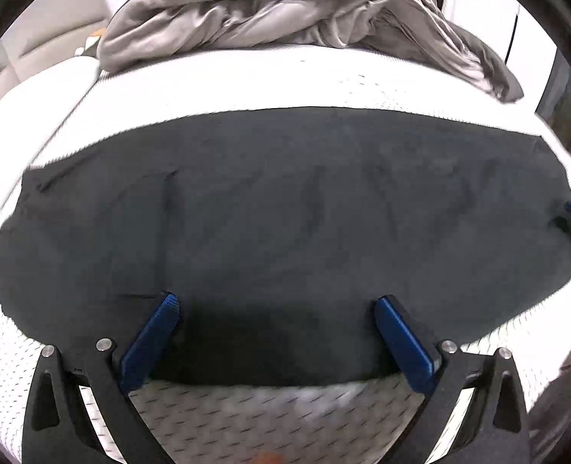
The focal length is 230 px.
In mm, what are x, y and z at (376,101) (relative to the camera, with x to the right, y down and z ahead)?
(142, -201, 306)

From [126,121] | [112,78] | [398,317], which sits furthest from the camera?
[112,78]

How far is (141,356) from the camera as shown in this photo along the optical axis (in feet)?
0.212

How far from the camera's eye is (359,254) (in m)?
0.125

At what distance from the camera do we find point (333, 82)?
1.095 ft

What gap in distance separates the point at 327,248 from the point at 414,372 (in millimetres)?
78

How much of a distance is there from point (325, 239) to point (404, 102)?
1.118 ft

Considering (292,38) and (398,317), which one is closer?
(398,317)

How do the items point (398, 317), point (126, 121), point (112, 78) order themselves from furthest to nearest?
point (112, 78)
point (126, 121)
point (398, 317)

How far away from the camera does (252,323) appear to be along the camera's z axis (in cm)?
10.6

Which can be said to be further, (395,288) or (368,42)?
(368,42)

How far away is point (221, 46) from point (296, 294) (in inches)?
22.21

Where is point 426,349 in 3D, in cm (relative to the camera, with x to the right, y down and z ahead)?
(5.1, 4.1, 6.5)

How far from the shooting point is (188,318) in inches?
4.17

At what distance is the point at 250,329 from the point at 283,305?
0.020m

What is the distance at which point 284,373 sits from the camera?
0.100 metres

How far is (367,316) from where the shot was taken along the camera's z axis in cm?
10.9

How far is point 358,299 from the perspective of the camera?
0.113m

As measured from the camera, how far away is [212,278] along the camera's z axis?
4.57 inches

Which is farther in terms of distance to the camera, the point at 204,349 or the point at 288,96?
the point at 288,96

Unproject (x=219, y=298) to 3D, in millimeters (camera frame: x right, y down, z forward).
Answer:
(-33, 33, 111)

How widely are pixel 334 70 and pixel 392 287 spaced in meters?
0.431

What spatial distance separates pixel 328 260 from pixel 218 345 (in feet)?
0.236
